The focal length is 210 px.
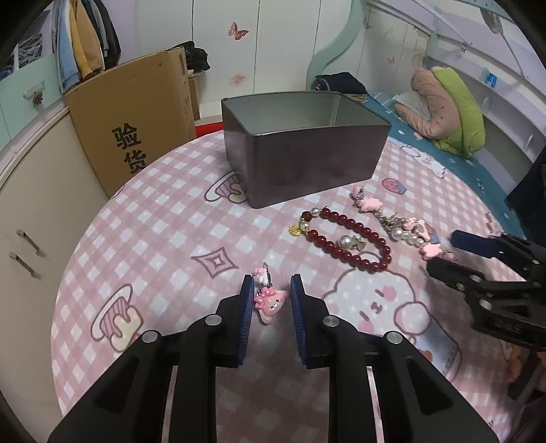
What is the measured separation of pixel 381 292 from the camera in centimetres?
13.5

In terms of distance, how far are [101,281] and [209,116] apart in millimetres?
1153

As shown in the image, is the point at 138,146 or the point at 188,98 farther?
the point at 188,98

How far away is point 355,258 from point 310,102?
0.183 meters

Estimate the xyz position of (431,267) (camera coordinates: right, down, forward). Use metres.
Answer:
(0.128, 0.031, 0.135)

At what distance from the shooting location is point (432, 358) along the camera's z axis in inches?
3.90

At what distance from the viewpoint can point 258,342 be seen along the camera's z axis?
0.371 feet

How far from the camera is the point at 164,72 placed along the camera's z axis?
464mm

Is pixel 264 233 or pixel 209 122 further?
pixel 209 122

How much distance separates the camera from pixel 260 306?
12.2cm

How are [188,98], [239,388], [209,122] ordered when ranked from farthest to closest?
[209,122] > [188,98] > [239,388]

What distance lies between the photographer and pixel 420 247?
16.0 centimetres

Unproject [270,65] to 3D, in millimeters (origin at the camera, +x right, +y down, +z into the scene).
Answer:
(-26, -1097, 1113)

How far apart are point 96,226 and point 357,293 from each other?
9.57 inches

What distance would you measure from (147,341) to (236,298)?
49 mm

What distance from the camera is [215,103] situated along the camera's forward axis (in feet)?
3.850

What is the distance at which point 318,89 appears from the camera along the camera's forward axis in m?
1.177

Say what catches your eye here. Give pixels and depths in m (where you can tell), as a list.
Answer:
- pink charm (271,300): 0.125 m
- pink checked bench (163,218): 0.168 m
- grey tin (307,159): 0.157 m
- red bead bracelet (345,238)
